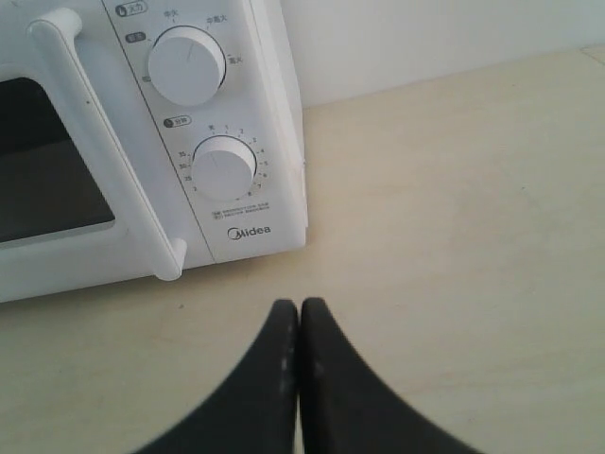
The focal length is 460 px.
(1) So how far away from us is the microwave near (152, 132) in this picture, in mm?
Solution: Depth: 330 mm.
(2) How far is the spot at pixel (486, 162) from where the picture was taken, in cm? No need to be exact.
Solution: I'd say 47 cm.
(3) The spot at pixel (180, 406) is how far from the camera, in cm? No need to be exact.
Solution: 31 cm from the camera.
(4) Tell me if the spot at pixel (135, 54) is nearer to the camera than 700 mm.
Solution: yes
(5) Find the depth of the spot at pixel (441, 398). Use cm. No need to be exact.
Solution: I'd say 28 cm.
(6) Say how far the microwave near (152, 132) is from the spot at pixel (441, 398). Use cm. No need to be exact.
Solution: Estimated: 26 cm.
